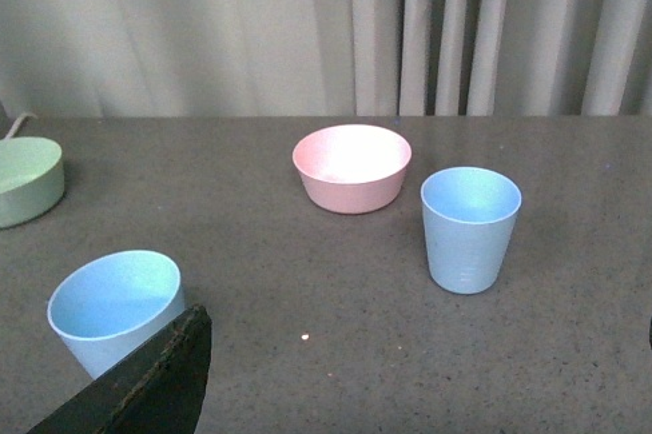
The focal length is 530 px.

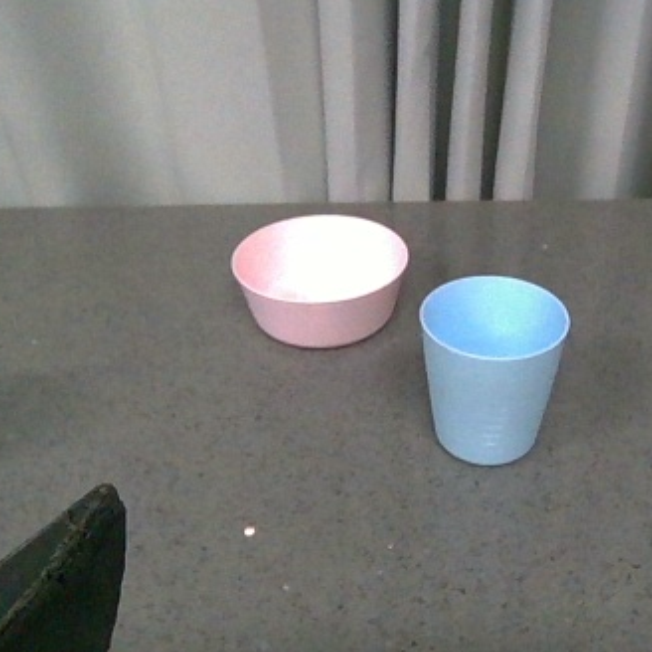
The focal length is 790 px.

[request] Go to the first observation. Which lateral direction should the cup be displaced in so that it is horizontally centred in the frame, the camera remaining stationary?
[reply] left
